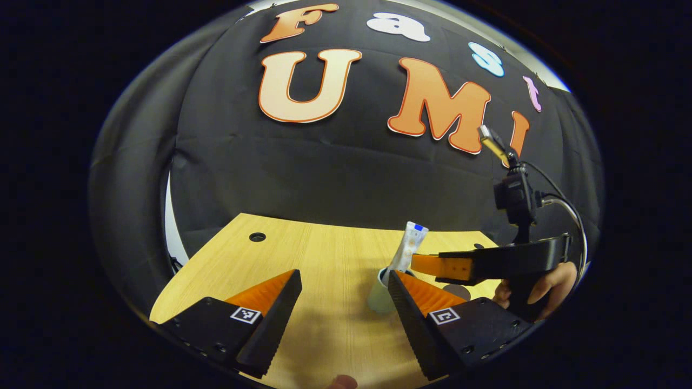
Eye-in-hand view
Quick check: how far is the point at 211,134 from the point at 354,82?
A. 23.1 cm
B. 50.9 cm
B
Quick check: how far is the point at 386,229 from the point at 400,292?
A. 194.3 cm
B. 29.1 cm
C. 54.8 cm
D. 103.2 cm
C
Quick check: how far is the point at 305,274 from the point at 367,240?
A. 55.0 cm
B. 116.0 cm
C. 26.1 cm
C
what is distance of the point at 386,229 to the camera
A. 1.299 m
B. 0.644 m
B
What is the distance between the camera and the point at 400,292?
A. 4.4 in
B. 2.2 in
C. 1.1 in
A
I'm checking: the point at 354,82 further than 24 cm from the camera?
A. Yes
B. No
A
